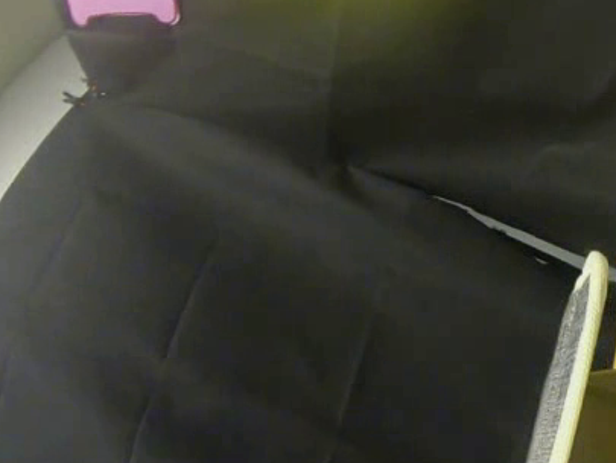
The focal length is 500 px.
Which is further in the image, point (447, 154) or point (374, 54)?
point (447, 154)

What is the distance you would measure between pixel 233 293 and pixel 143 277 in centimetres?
21.4

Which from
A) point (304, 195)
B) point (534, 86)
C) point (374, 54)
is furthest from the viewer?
point (304, 195)

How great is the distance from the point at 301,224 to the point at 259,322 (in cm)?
24.9

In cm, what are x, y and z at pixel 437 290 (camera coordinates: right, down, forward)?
(25.6, 13.2, 96.0)

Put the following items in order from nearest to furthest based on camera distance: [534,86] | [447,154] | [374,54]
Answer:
[534,86], [374,54], [447,154]

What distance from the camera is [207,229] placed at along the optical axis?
109.5cm

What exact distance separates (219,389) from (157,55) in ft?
2.688

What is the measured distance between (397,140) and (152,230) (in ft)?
1.860

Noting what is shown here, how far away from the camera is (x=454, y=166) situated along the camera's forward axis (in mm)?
921

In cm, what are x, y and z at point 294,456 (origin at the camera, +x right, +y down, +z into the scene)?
(-4.8, 45.6, 83.5)

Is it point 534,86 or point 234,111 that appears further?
point 234,111

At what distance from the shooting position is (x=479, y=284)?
950 millimetres

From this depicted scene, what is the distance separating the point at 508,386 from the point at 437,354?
0.159m

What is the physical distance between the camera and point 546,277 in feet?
3.094

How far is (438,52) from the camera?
0.682m

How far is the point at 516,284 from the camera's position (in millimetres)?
941

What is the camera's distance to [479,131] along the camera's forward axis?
791mm

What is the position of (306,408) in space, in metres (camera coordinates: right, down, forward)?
(-0.015, 0.370, 0.883)

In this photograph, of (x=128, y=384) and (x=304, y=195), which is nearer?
(x=128, y=384)

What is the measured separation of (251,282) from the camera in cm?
101.9

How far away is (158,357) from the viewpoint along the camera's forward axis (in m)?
0.948

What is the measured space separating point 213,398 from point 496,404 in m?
0.550
